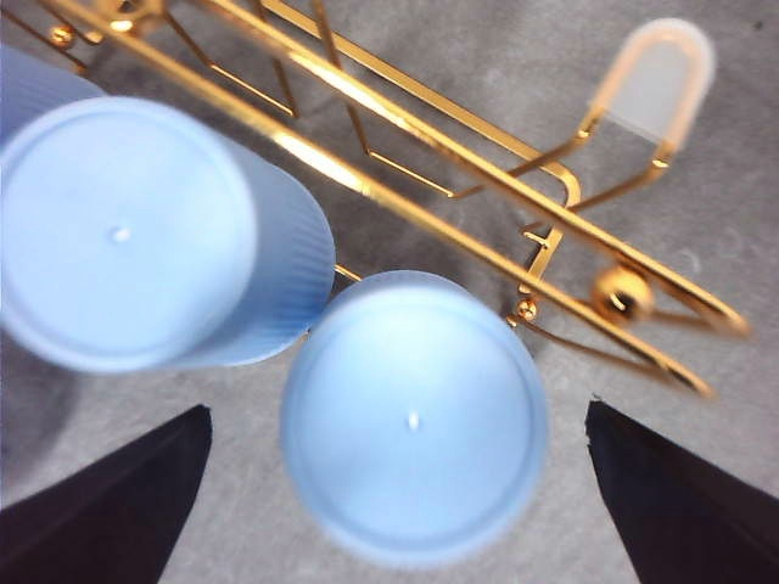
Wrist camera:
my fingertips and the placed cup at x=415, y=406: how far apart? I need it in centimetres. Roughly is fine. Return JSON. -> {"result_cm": 1}
